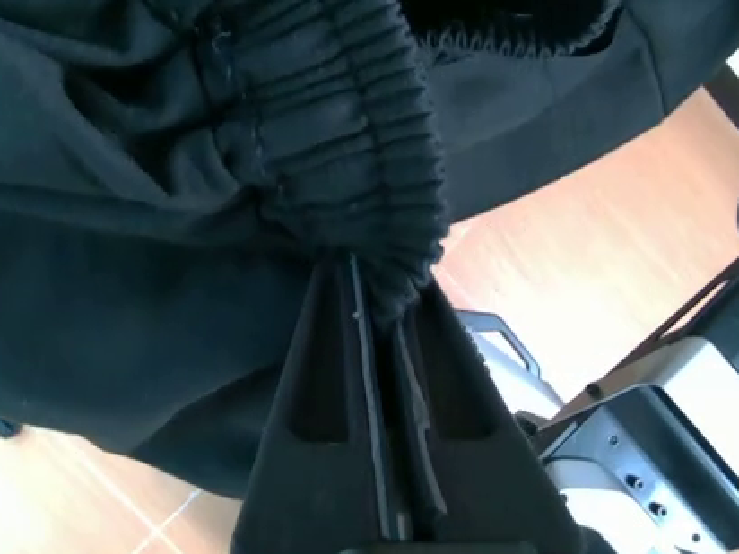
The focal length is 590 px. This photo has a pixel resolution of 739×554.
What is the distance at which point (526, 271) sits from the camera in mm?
1332

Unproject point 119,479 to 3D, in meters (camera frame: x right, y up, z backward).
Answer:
(-0.500, -0.405, -1.116)

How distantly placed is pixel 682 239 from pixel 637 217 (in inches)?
4.89

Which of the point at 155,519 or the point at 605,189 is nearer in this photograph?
the point at 155,519

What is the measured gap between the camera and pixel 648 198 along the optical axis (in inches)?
55.40

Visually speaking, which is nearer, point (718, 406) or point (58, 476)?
point (718, 406)

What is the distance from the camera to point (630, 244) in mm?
1389

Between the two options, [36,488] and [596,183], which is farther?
[596,183]

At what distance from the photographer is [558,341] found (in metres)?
1.337

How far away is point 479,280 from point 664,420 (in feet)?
2.922

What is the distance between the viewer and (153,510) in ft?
3.698

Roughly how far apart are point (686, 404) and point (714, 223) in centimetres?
121.1

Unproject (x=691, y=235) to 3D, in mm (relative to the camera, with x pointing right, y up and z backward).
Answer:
(754, 96, -1424)

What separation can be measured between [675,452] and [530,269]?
3.046 ft

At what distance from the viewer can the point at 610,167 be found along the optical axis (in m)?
1.396

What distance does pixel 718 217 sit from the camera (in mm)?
1443

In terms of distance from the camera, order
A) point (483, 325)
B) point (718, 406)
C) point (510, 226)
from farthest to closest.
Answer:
1. point (510, 226)
2. point (483, 325)
3. point (718, 406)

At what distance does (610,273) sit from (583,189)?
0.666 feet

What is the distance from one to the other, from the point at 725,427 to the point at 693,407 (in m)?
0.027

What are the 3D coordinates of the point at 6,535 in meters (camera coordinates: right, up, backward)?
(-0.705, -0.502, -1.061)

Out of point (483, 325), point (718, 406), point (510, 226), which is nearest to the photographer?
point (718, 406)

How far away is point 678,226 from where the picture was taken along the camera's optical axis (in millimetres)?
1418

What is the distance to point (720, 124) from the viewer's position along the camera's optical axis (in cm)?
146.1
